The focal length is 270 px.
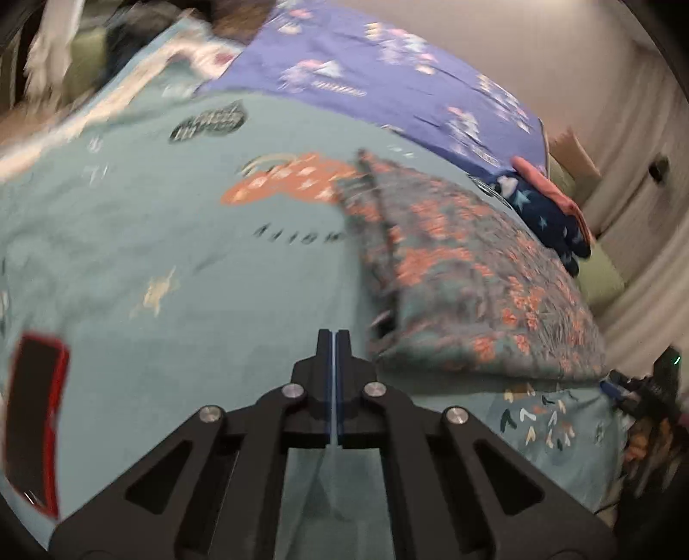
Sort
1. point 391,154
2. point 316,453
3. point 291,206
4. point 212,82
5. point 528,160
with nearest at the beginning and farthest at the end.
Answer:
point 316,453, point 291,206, point 391,154, point 212,82, point 528,160

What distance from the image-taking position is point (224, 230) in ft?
0.707

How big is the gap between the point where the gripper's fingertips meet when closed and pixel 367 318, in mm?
29

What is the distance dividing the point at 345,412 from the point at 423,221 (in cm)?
20.0

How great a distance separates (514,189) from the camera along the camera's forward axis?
0.527 m

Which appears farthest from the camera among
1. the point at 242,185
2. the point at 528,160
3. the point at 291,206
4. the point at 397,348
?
the point at 528,160

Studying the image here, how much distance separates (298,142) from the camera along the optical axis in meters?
0.360

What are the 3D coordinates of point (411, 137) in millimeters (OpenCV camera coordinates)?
(223, -383, 663)

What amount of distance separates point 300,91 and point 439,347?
0.785 metres

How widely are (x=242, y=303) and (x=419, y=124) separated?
2.702ft

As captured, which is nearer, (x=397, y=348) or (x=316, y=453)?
(x=316, y=453)

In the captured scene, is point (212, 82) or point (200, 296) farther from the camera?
point (212, 82)

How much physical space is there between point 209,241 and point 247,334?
0.333 ft

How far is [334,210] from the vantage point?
0.759 feet

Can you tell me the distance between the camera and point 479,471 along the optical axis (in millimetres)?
42

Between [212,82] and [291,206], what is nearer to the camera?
[291,206]

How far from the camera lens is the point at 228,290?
0.169m

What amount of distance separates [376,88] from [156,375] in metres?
0.980

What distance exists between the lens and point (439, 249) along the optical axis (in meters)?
0.207

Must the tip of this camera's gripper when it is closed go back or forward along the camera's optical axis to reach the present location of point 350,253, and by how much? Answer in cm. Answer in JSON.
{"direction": "forward", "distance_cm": 6.2}

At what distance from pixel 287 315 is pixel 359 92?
0.836m

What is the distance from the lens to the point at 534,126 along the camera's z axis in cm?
96.8

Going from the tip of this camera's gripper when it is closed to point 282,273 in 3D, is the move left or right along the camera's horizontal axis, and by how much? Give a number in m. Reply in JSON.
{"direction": "left", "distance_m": 0.035}

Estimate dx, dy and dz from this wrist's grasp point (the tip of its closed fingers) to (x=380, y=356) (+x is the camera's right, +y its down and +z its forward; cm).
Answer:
(2.4, 0.9, 0.1)

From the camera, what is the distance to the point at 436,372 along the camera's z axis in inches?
5.37

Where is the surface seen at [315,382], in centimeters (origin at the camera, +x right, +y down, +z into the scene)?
(-0.6, 3.6, 8.2)

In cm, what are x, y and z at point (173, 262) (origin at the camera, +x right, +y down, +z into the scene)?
(-13.3, -0.8, 19.1)
